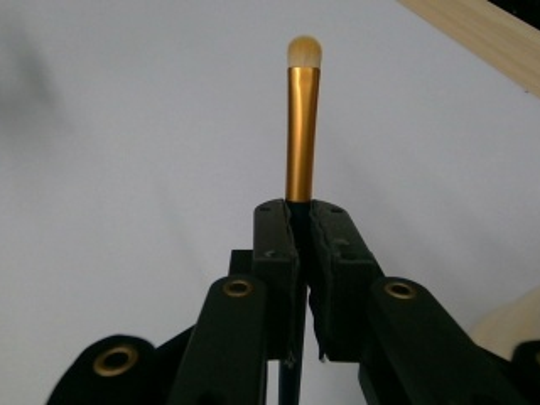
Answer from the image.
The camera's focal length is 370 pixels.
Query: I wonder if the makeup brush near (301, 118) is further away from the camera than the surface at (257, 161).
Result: no
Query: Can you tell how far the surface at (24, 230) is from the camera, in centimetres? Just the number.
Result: 23.5
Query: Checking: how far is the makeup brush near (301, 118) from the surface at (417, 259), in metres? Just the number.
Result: 0.147
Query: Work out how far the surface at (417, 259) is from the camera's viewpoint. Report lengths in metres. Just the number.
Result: 0.204
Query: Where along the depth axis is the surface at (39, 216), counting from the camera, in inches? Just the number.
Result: 9.4
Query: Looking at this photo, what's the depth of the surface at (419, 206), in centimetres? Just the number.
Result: 22.0
